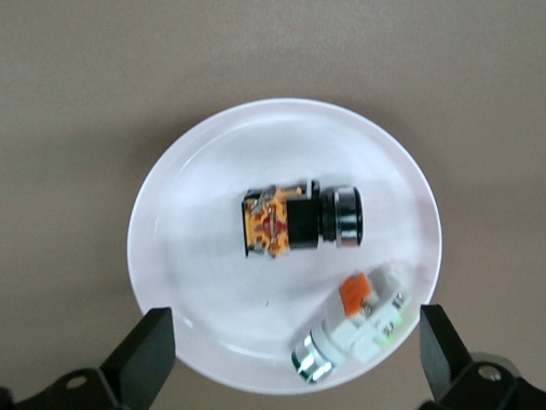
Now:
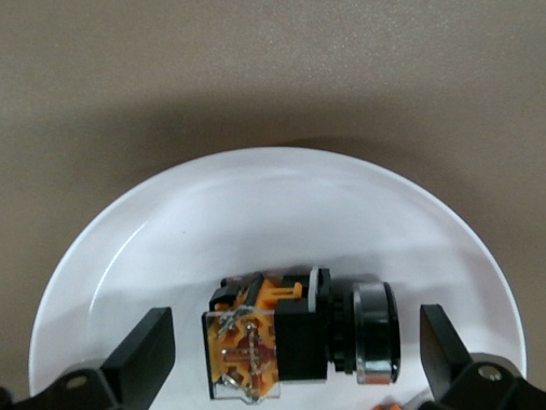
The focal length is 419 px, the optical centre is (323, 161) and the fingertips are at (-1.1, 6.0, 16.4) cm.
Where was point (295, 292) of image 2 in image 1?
[297, 192]
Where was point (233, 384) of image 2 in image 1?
[260, 247]
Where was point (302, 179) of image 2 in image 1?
[302, 122]
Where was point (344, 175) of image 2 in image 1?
[331, 120]
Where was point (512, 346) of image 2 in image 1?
[433, 244]
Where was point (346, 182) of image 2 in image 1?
[332, 125]
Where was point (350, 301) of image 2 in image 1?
[332, 197]
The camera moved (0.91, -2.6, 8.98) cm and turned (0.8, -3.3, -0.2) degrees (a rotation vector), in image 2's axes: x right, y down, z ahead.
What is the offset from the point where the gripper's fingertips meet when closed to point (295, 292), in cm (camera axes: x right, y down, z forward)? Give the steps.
In image 1: (297, 192)
Lens distortion: small
Without the rotation = (297, 192) rotated by (-0.8, 3.3, 0.2) degrees = (321, 198)
Shift in y = 198 - 292 = -94 px
Pixels from centre = 198 - 161 = 37 px
Depth = (focal length * move down - pixels from centre * move ahead) / shift = (419 * (-2.6) - 37 * 8.98) / (-94) = (-1089.4 - 332.26) / (-94) = -1421.66 / (-94) = 15.1 cm
Right of the camera = (x - centre x) * depth / focal length = (295 - 323) * 15.1 / 419 = -1.0 cm
Down from the camera = (y - centre y) * depth / focal length = (292 - 161) * 15.1 / 419 = 4.7 cm
Offset = (right, down, depth) - fingertips = (-1.0, 4.7, 15.1) - (-1.1, 6.0, 16.4) = (0.1, -1.3, -1.3) cm
Between the fingers? maybe
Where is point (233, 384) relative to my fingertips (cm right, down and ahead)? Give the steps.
In image 1: (260, 247)
Lens distortion: small
Without the rotation = (260, 247) rotated by (-0.8, 3.3, 0.2) degrees = (284, 252)
Shift in y = 252 - 384 = -132 px
Pixels from centre = 252 - 161 = 91 px
Depth = (focal length * move down - pixels from centre * move ahead) / shift = (419 * (-2.6) - 91 * 8.98) / (-132) = (-1089.4 - 817.18) / (-132) = -1906.58 / (-132) = 14.4 cm
Right of the camera = (x - centre x) * depth / focal length = (233 - 323) * 14.4 / 419 = -3.1 cm
Down from the camera = (y - centre y) * depth / focal length = (384 - 161) * 14.4 / 419 = 7.7 cm
Offset = (right, down, depth) - fingertips = (-3.1, 7.7, 14.4) - (-1.1, 6.0, 16.4) = (-2.0, 1.7, -2.0) cm
Between the fingers? maybe
